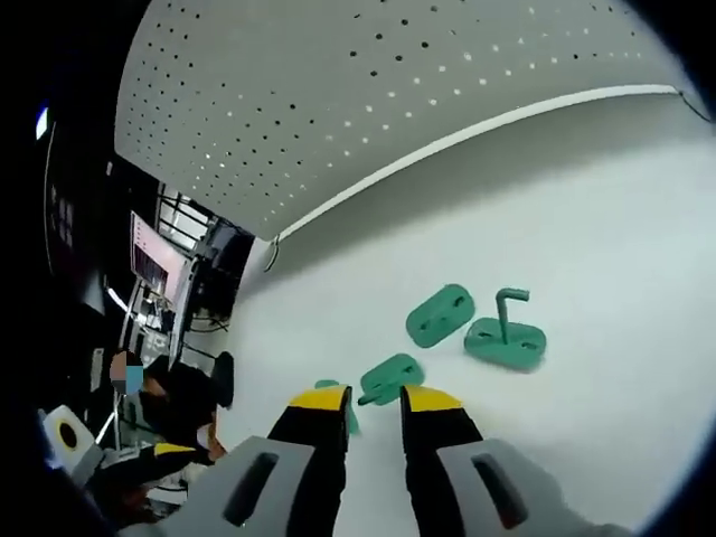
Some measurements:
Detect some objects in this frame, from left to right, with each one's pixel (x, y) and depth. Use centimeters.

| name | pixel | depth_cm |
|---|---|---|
| green plastic plate | [382, 385] | 13.9 |
| green plastic plate | [451, 307] | 13.5 |
| green hook | [518, 294] | 7.7 |
| green plastic plate | [525, 348] | 9.7 |

